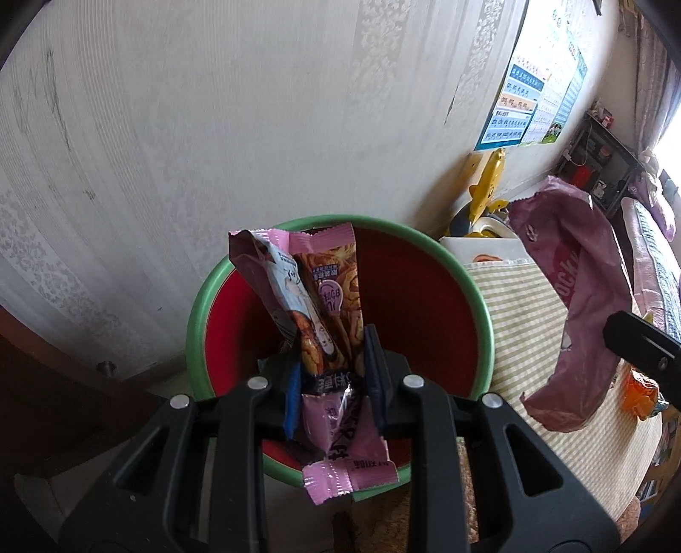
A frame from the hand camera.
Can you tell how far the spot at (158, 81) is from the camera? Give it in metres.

Around 0.155 metres

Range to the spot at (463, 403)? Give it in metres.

Around 0.072 metres

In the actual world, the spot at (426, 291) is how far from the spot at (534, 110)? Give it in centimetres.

Around 92.6 centimetres

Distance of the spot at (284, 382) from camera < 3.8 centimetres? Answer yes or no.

No

